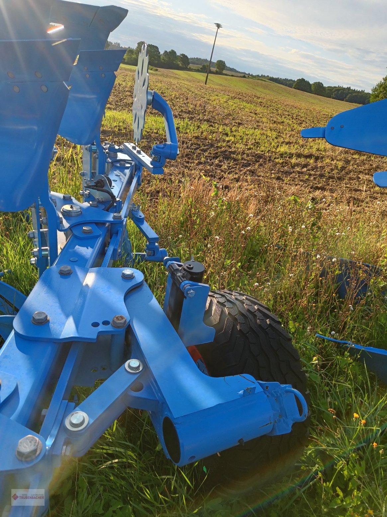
### Need to know how long the notched coulter disc is before moving on.
around 52 centimeters

### How long do you think the black rubber tire is?
around 71 centimeters

### Quick one: is the black rubber tire under 60 centimeters wide? Yes or no?
yes

### Which of these two is further from the camera: the mounting tube, the blue mounting plate at (x=76, y=304)?
the blue mounting plate

